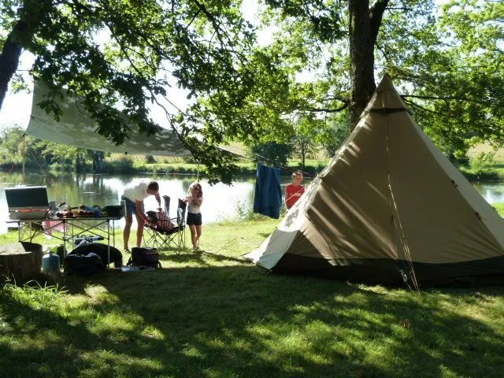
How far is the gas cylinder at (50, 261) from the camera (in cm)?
564.5
